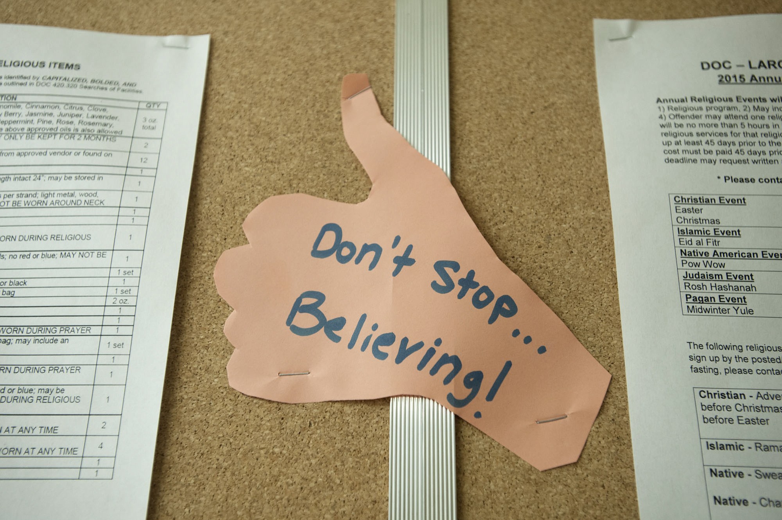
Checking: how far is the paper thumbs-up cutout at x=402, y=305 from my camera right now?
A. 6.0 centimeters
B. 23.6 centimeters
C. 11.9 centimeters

B

